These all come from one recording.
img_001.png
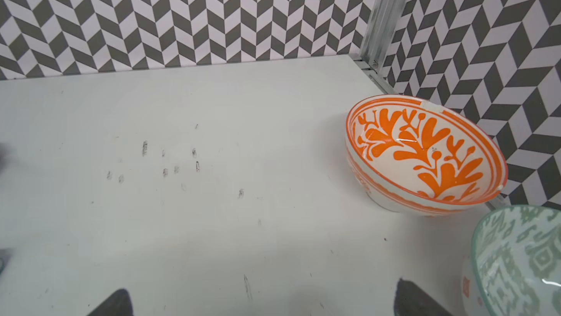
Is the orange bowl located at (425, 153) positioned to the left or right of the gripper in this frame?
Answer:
right
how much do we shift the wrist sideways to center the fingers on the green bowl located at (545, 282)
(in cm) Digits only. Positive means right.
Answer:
19.4
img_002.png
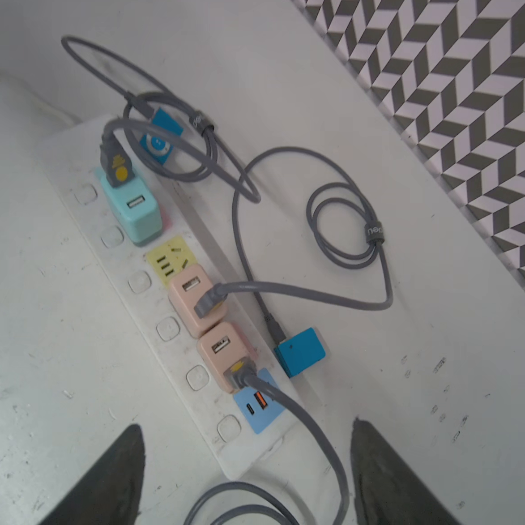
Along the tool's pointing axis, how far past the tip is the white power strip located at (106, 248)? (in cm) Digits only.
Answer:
16.2
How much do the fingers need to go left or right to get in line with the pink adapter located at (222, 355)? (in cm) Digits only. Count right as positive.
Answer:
-1.1
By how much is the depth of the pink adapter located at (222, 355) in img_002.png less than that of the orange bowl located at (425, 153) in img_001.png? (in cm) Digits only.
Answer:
4.1
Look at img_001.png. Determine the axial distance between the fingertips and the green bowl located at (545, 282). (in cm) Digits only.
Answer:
5.5
